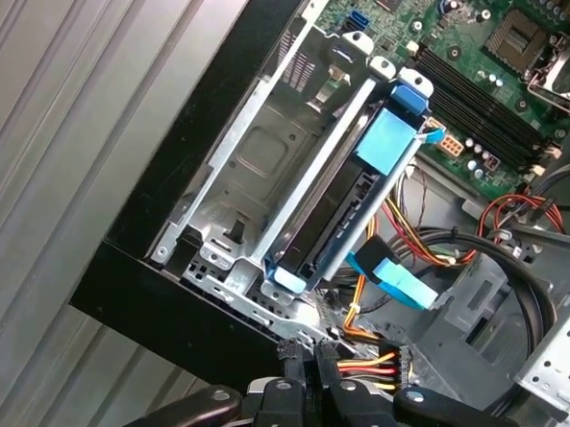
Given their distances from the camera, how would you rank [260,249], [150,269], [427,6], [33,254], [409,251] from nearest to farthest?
[150,269] < [260,249] < [409,251] < [427,6] < [33,254]

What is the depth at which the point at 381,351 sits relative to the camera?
0.188 meters

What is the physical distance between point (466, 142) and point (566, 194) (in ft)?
0.399

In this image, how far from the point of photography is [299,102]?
333 millimetres

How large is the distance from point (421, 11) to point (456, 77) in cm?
6.2

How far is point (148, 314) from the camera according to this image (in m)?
0.173

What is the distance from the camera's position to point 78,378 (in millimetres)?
358

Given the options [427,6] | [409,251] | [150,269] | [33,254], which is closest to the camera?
[150,269]

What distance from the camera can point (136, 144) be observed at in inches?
13.12

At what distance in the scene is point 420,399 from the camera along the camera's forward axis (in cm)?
10.3

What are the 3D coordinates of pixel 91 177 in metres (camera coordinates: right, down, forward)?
(-0.172, -0.032, 0.335)

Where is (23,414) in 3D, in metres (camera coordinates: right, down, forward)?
(-0.253, 0.194, 0.359)

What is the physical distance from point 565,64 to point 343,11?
0.198 m

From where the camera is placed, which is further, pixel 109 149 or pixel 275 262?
pixel 109 149

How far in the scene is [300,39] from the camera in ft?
0.556

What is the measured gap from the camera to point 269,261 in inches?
7.79

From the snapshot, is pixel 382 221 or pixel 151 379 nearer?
pixel 382 221

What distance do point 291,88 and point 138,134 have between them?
13.9cm

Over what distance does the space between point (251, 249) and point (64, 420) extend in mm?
307

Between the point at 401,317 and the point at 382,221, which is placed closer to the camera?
the point at 382,221

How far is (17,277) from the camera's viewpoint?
0.343m

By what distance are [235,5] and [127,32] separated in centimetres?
9.4

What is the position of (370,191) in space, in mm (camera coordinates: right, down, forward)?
(44, -11, 195)
